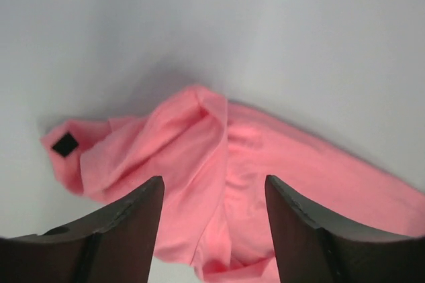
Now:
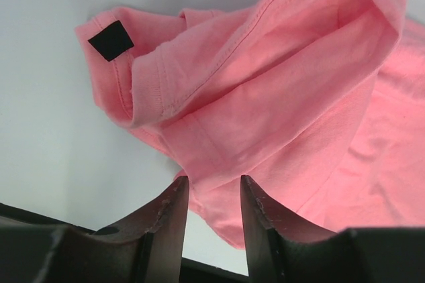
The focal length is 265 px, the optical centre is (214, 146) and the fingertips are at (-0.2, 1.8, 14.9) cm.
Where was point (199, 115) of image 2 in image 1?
[128, 179]
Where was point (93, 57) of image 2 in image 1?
[54, 157]
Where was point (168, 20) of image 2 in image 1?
[100, 125]
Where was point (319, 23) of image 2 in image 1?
[190, 117]
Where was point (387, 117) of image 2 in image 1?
[250, 159]
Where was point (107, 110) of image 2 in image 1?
[66, 186]
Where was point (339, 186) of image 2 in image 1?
[233, 208]
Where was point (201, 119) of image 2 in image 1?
[129, 181]
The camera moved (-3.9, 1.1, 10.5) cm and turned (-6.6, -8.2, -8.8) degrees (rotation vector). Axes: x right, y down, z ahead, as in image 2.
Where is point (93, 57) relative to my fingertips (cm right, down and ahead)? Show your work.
Match in image 1: (54, 157)
Lens distortion: small
Corrected for the turn = (54, 157) rotated by (6.6, 8.2, 8.8) degrees = (103, 107)
Disparity in y = 107 - 57 = 50 px
Pixels from centre = 107 - 146 = -39 px
Depth = (focal length * move down - pixels from centre * move ahead) / disparity = (265 * 1.1 - (-39) * 10.5) / 50 = (291.5 - (-409.5)) / 50 = 701 / 50 = 14.0 cm
Right of the camera = (x - centre x) * depth / focal length = (93 - 214) * 14.0 / 265 = -6.4 cm
Down from the camera = (y - centre y) * depth / focal length = (57 - 146) * 14.0 / 265 = -4.7 cm
From the fingertips = (right, down, depth) - fingertips = (-6.4, -4.7, 14.0) - (-0.2, 1.8, 14.9) = (-6.2, -6.5, -0.9) cm
Between the fingers? no
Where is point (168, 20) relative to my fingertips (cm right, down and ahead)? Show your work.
Match in image 1: (100, 125)
Lens distortion: small
Corrected for the turn = (100, 125) rotated by (6.6, 8.2, 8.8) degrees = (147, 82)
Disparity in y = 82 - 20 = 62 px
Pixels from centre = 82 - 146 = -64 px
Depth = (focal length * move down - pixels from centre * move ahead) / disparity = (265 * 1.1 - (-64) * 10.5) / 62 = (291.5 - (-672)) / 62 = 963.5 / 62 = 15.5 cm
Right of the camera = (x - centre x) * depth / focal length = (168 - 214) * 15.5 / 265 = -2.7 cm
Down from the camera = (y - centre y) * depth / focal length = (20 - 146) * 15.5 / 265 = -7.4 cm
From the fingertips = (right, down, depth) - fingertips = (-2.7, -7.4, 15.5) - (-0.2, 1.8, 14.9) = (-2.5, -9.2, 0.6) cm
Between the fingers? no
